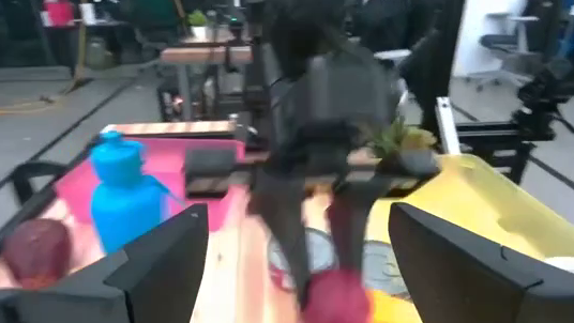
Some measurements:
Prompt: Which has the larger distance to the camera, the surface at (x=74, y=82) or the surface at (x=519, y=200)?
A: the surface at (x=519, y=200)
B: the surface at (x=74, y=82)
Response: B

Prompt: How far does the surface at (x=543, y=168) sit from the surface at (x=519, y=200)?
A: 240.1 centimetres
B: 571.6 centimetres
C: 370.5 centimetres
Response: A

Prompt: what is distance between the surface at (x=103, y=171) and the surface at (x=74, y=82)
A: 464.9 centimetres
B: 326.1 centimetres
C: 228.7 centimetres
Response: A

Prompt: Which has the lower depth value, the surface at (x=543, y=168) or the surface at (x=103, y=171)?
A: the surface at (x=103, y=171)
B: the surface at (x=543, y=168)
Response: A

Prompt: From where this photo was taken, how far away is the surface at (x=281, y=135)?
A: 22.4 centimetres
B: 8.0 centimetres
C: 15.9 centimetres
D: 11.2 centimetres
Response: A

